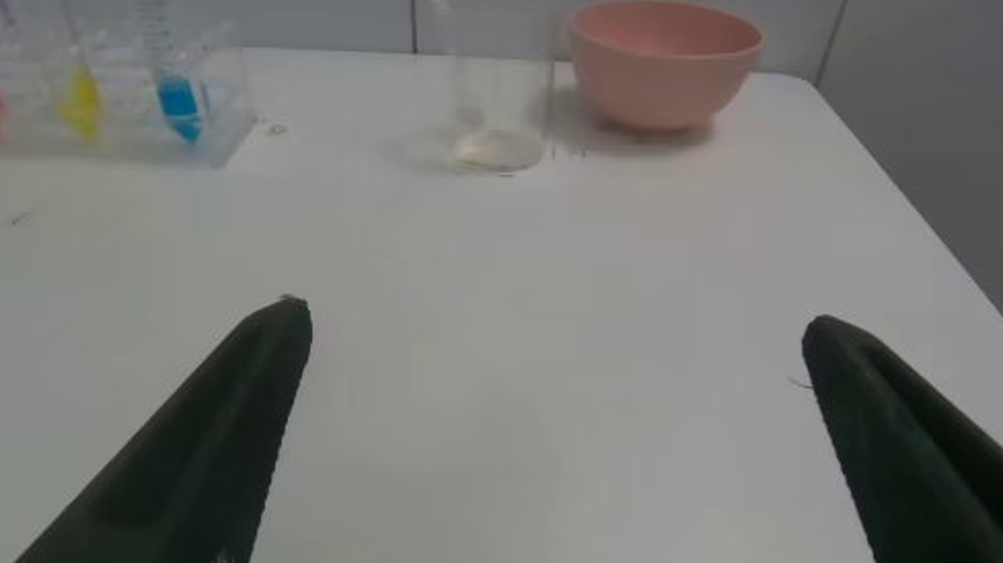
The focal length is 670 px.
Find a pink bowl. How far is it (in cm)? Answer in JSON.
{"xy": [666, 40], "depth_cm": 57.0}
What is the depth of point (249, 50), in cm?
65.5
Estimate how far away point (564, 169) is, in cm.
48.3
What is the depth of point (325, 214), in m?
0.426
